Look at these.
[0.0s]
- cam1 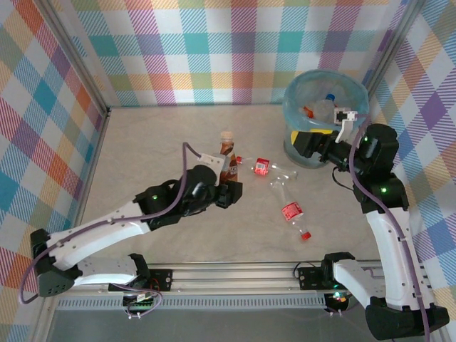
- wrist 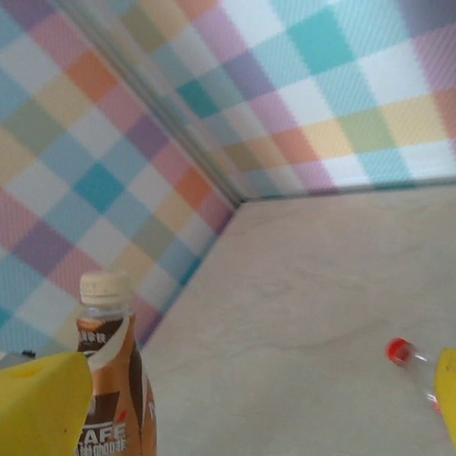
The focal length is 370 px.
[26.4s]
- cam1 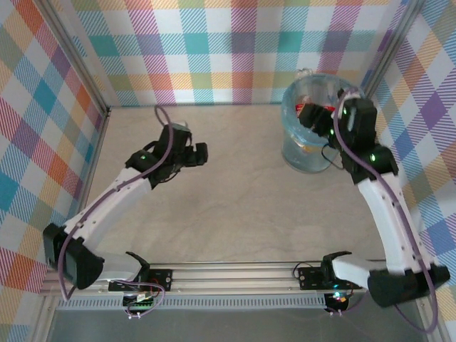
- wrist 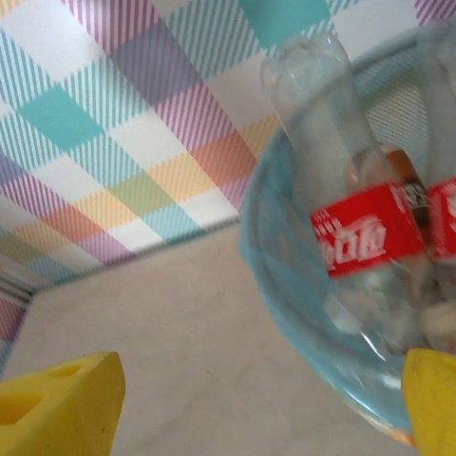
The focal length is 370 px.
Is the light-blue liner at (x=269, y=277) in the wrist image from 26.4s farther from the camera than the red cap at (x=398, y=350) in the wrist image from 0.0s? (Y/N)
N

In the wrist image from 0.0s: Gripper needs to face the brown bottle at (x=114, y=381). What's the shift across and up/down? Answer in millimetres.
93 mm left, 120 mm down

